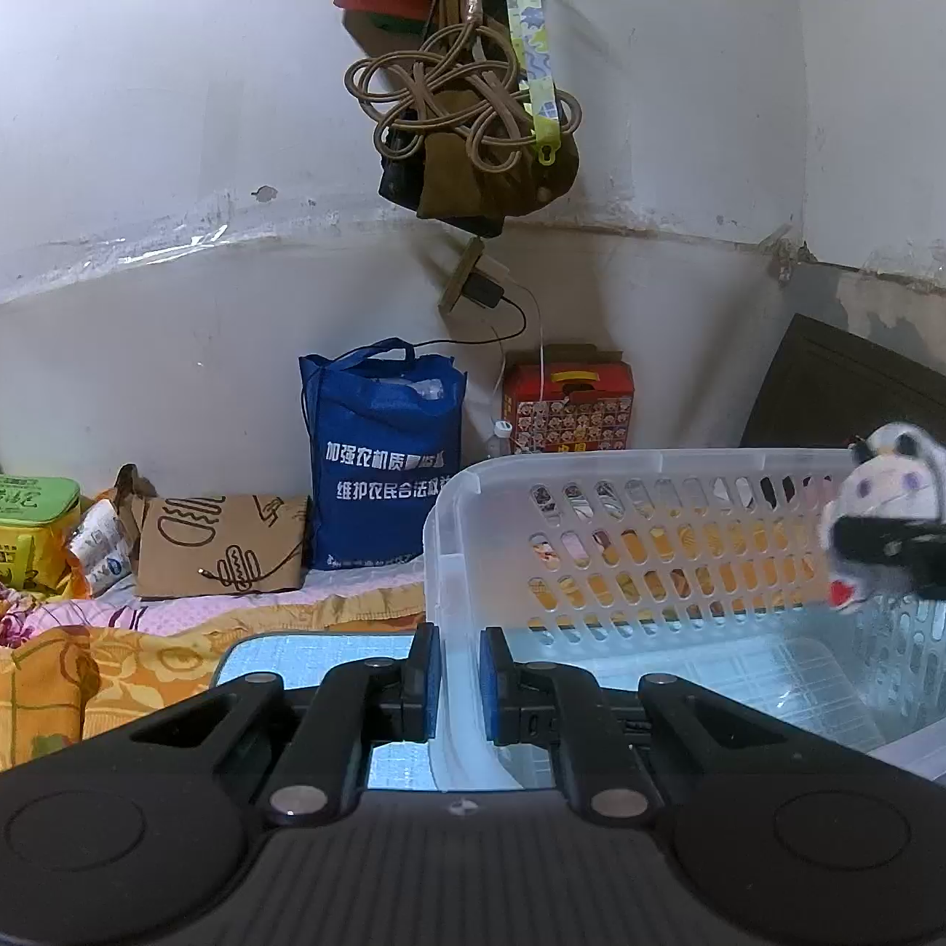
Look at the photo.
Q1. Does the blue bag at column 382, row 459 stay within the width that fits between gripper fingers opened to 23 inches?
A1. yes

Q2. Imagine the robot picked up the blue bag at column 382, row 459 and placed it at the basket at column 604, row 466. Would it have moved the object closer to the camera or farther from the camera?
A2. closer

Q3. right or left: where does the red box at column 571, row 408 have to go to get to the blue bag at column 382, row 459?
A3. left

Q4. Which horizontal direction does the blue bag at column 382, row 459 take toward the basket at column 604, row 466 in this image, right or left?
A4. right

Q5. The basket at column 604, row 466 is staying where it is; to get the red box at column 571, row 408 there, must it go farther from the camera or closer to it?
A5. closer

